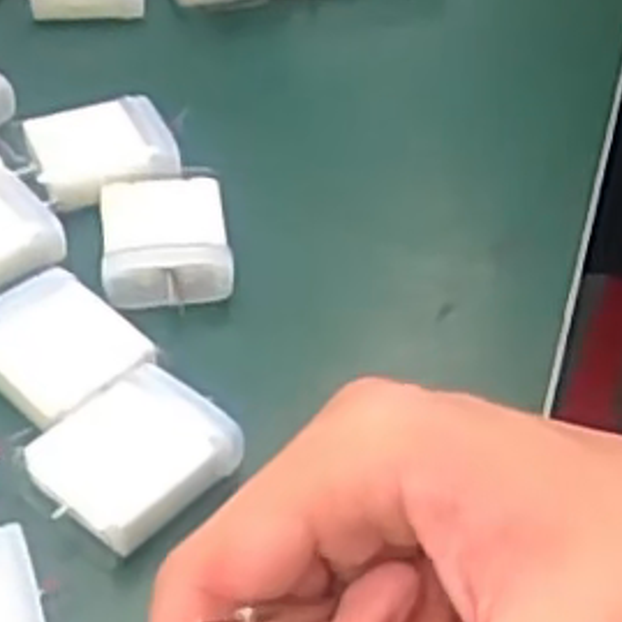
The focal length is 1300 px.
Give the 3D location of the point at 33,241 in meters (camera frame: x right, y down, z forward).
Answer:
(-0.090, -0.022, 0.423)

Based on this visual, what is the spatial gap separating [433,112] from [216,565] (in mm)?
323

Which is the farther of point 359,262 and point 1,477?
point 359,262

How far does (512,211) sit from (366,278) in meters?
0.08

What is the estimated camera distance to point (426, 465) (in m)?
0.24

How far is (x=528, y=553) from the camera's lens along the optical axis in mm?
233

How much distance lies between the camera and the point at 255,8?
0.57 metres

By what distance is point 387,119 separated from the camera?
0.52 metres

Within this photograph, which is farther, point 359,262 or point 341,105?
point 341,105

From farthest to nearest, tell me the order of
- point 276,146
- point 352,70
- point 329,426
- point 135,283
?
point 352,70, point 276,146, point 135,283, point 329,426

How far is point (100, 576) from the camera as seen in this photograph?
345mm

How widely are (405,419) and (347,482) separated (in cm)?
1.7

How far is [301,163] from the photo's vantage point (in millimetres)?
485

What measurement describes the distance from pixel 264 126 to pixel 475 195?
0.279ft

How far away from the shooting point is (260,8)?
1.872 feet

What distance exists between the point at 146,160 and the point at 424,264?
0.342 ft

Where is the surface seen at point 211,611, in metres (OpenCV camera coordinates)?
(-0.019, 0.056, 0.242)

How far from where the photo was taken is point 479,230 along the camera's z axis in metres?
0.47

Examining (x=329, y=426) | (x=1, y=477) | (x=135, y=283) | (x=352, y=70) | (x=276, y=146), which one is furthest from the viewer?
(x=352, y=70)

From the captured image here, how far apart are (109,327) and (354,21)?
0.775 feet

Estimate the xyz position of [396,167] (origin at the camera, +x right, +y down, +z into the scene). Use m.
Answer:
(0.033, -0.055, 0.496)

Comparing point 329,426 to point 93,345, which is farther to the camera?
point 93,345

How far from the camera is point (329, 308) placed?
1.400 ft
